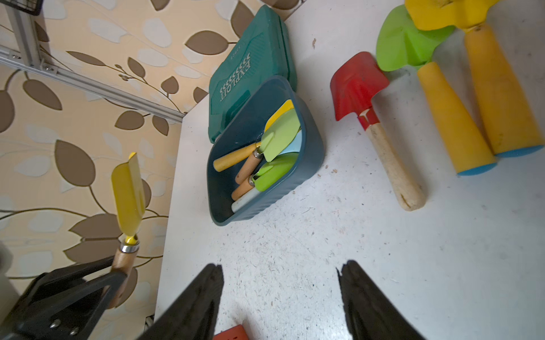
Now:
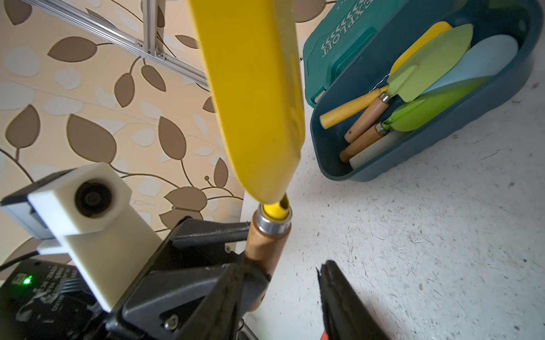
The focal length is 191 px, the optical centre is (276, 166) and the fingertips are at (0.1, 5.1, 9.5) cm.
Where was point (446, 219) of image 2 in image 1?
[286, 254]
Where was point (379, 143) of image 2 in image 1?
[250, 193]
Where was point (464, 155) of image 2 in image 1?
[296, 208]
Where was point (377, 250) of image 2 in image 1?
[252, 276]
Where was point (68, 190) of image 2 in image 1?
out of view
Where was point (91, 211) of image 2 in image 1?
out of view
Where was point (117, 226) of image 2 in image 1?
out of view
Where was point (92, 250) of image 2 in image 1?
out of view
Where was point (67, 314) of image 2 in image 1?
out of view
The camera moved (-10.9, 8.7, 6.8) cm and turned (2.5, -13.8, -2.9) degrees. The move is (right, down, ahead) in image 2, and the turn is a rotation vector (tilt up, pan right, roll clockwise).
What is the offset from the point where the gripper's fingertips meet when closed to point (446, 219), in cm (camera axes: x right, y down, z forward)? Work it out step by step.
In image 1: (286, 254)
Lens distortion: small
With the camera's turn undone = (286, 254) rotated by (-2.5, 13.8, 2.9) degrees = (329, 270)
Disparity in x = 329 − 446 = -117 px
Pixels from centre = 329 − 276 = 53 px
Depth = (focal length × move right − pixels from centre × move ahead) / disparity = (191 × (-10.9) − 53 × 6.8) / (-117) = (-2081.9 − 360.4) / (-117) = -2442.3 / (-117) = 20.9 cm
Right of the camera ≈ 18.6 cm
Down from the camera ≈ 5.5 cm
Offset = (right, down, depth) − fingertips = (18.6, 5.5, 20.9) − (0.1, 5.1, 9.5) = (18.5, 0.4, 11.4) cm
Is that point where the fingertips would close? no
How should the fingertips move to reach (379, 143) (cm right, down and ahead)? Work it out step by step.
In image 1: (250, 193)
Lens distortion: small
With the camera's turn undone = (250, 193) rotated by (-2.5, 13.8, 2.9) degrees = (295, 201)
Disparity in x = 295 − 379 = -84 px
Pixels from centre = 295 − 276 = 19 px
Depth = (focal length × move right − pixels from centre × move ahead) / disparity = (191 × (-10.9) − 19 × 6.8) / (-84) = (-2081.9 − 129.2) / (-84) = -2211.1 / (-84) = 26.3 cm
Right of the camera ≈ 14.2 cm
Down from the camera ≈ -2.9 cm
Offset = (right, down, depth) − fingertips = (14.2, -2.9, 26.3) − (0.1, 5.1, 9.5) = (14.1, -8.0, 16.8) cm
Is that point where the fingertips would close? no
